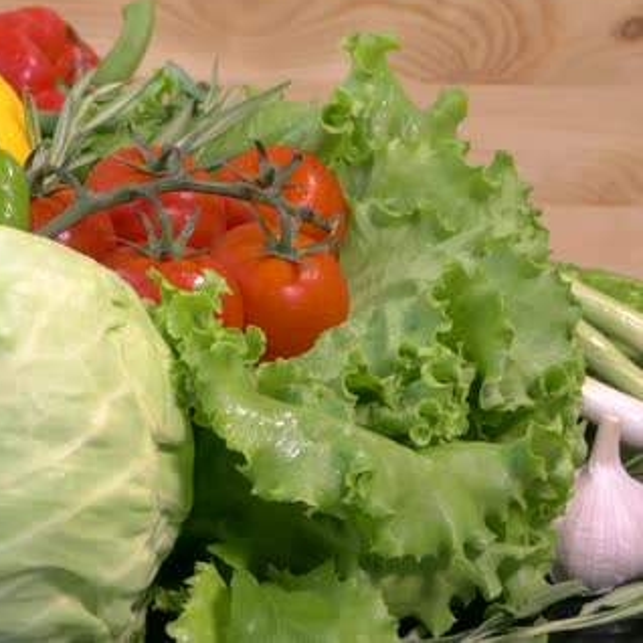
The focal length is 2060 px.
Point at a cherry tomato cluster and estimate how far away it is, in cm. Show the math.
Position in the image: (221, 239)
Opposite edges: (35, 199), (342, 276)
Size in pixels = sqrt((342 - 35)^2 + (276 - 199)^2) = 317 px
True size: about 9.3 cm
Distance = focal length * true size / size in pixels = 2060 * 9.3 / 317 = 60.4 cm
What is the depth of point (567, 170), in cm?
98.9
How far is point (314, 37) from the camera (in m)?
0.978
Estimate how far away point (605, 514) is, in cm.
61.2
